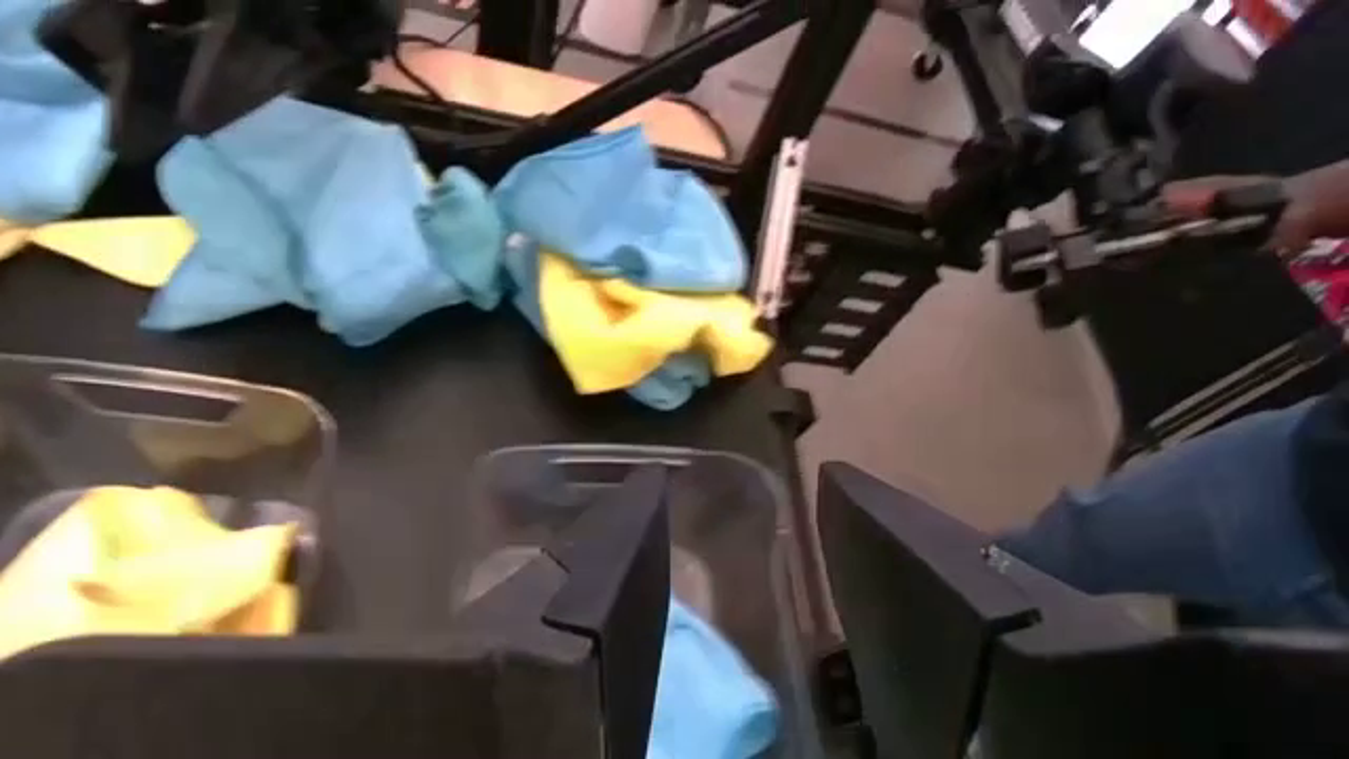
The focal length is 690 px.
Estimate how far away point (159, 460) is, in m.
0.353
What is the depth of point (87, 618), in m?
0.276
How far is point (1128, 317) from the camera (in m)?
2.101
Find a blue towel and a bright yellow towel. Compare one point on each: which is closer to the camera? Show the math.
Blue towel: at (629, 218), depth ≈ 49.7 cm
Bright yellow towel: at (133, 249), depth ≈ 43.7 cm
Comparison: 43.7 < 49.7
Closer to the camera: bright yellow towel
